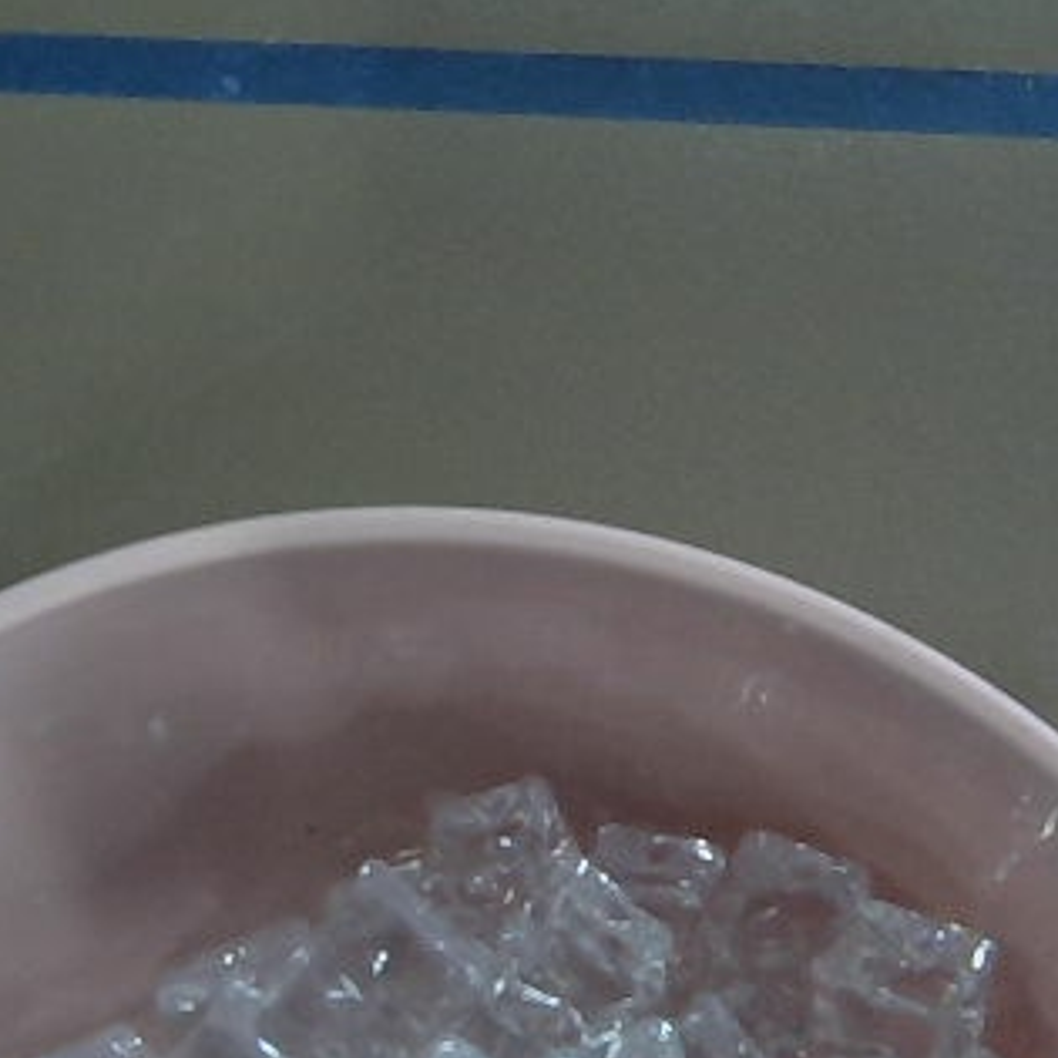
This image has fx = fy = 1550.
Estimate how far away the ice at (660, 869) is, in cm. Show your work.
Physical size: about 1.8 cm
Edges: (596, 837), (707, 892)
Size in the image = sqrt((707 - 596)^2 + (892 - 837)^2) = 124 px
Depth = focal length * physical size / size in the image = 1550 * 1.8 / 124 = 22.5 cm
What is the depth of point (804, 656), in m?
0.155
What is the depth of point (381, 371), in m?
0.253
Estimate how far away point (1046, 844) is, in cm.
16.4
